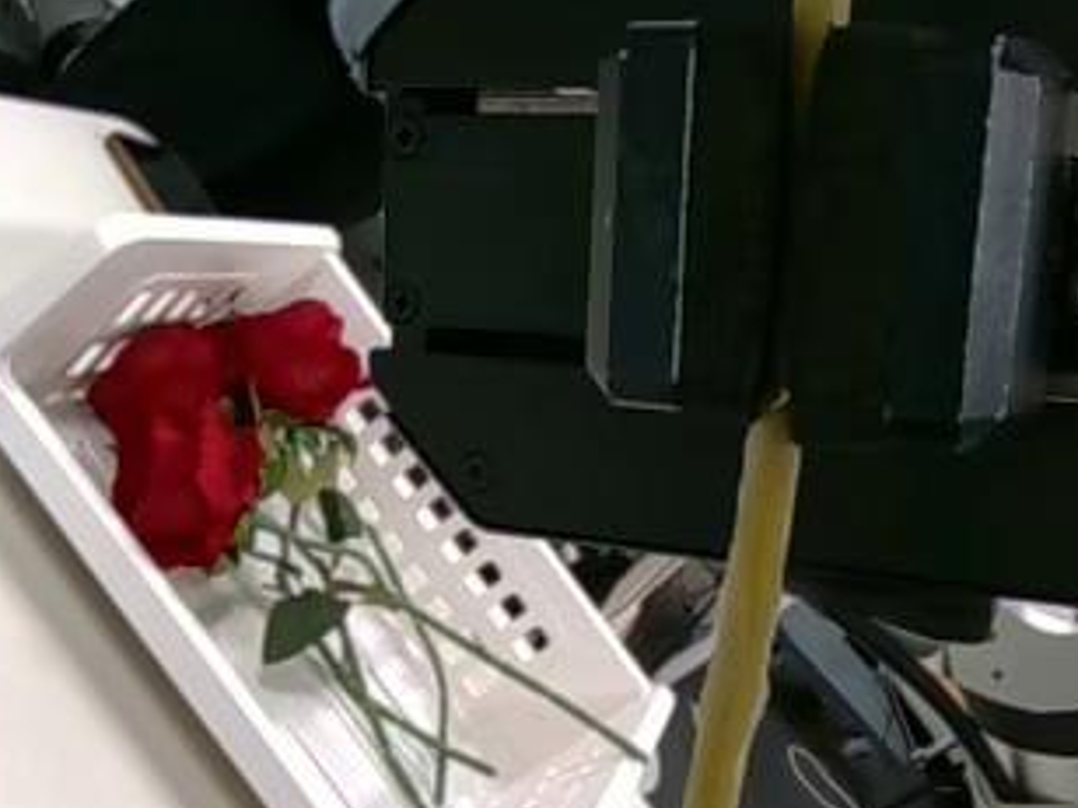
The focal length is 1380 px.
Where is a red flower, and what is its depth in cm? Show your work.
Pixel: (306, 358)
Opposite edges: (272, 316), (329, 420)
Size in the image = √((329 − 272)² + (420 − 316)²) = 119 px
Actual size ≈ 6.4 cm
Depth = focal length × actual size ÷ size in the image = 1380 × 6.4 ÷ 119 = 74.2 cm
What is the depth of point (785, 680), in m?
4.264
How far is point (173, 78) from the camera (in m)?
1.351
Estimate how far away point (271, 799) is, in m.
0.614
